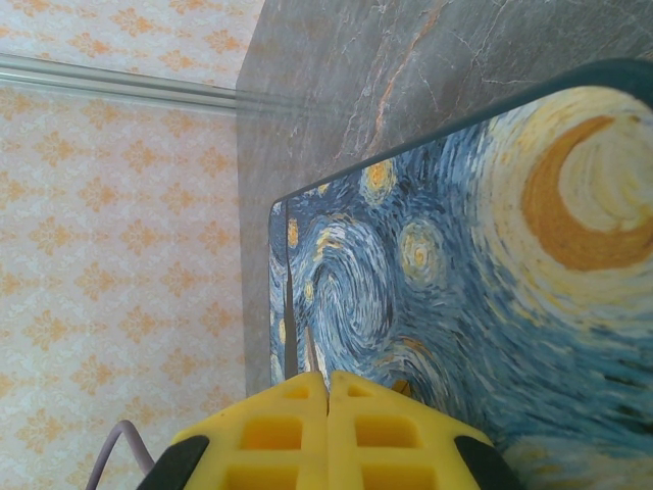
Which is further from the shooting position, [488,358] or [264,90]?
[264,90]

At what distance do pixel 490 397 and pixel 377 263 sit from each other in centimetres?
4.6

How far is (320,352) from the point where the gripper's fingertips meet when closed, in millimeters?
48

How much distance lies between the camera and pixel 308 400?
7.7 cm

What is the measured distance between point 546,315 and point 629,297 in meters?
0.01

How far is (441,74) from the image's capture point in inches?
7.59

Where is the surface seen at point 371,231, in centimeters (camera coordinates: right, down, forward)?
(1.2, -0.3, 11.3)

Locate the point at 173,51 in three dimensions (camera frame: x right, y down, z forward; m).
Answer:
(-0.248, -0.301, 0.627)

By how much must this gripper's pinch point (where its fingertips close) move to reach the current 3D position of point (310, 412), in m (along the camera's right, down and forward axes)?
(-0.004, -0.004, -0.022)

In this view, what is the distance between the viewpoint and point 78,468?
573mm

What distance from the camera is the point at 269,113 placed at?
48.7cm

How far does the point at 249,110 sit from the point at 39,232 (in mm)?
373

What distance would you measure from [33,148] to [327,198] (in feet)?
2.26

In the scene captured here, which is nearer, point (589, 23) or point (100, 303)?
point (589, 23)

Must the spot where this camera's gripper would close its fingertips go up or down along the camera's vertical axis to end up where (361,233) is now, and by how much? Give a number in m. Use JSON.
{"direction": "up", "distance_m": 0.038}

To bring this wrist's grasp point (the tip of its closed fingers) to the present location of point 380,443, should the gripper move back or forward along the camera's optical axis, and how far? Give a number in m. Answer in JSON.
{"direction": "back", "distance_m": 0.020}

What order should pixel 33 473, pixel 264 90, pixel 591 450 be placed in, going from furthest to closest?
pixel 33 473 → pixel 264 90 → pixel 591 450

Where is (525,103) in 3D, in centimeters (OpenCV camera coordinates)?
(3.4, -2.4, 6.9)

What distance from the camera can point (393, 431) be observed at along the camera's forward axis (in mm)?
72

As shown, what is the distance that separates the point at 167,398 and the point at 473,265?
673 mm

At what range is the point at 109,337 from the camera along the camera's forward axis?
2.029ft

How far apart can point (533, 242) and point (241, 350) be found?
0.68m

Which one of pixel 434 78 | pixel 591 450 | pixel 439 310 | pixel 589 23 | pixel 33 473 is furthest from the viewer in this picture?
pixel 33 473

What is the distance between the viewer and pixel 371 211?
11.2 centimetres

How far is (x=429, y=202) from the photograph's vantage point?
0.298 ft

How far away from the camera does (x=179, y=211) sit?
0.70 metres
